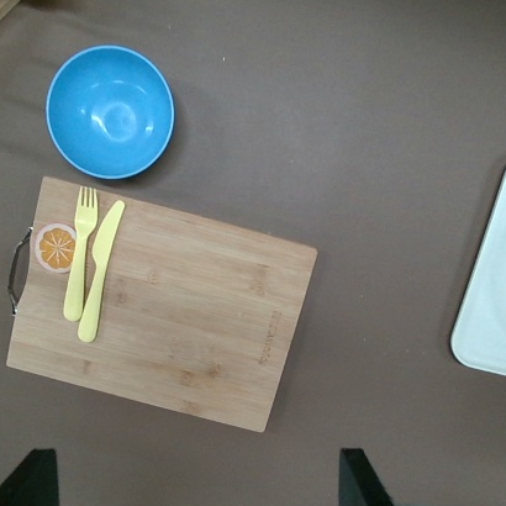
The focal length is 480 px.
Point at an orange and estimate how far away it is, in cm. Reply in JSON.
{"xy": [54, 244], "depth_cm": 55.7}
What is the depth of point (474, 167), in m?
0.553
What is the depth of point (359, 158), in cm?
55.3
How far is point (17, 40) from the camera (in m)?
0.537
